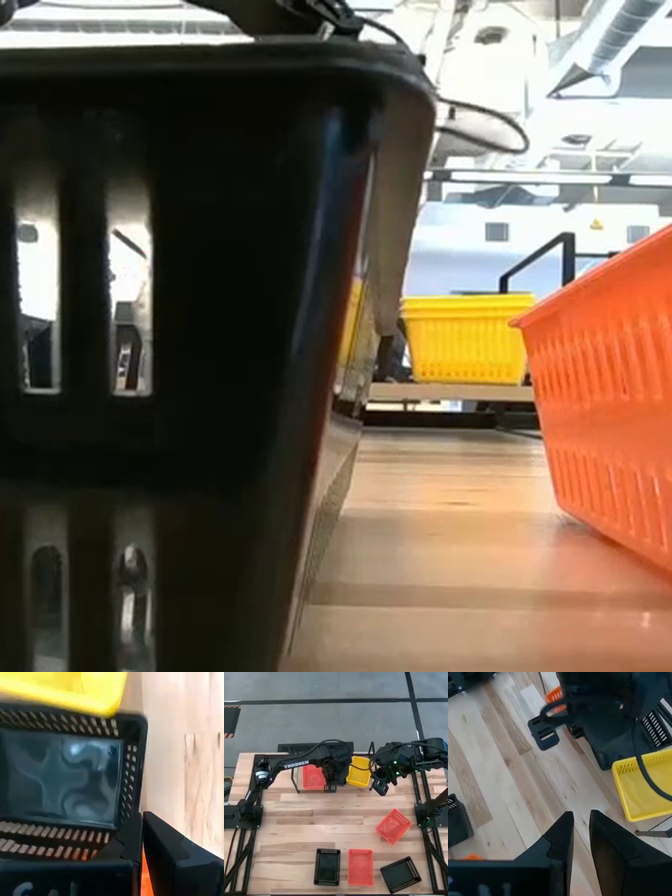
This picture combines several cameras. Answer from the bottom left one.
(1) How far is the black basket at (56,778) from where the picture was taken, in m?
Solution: 0.215 meters, roughly.
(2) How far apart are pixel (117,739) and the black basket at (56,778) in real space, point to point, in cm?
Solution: Roughly 7.6 centimeters.
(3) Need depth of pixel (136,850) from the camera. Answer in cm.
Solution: It's 6.5 centimeters away.
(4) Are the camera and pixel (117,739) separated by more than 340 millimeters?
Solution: no
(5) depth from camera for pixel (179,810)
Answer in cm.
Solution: Estimated at 23.3 centimeters.
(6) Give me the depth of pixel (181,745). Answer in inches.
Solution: Roughly 8.7 inches from the viewpoint.
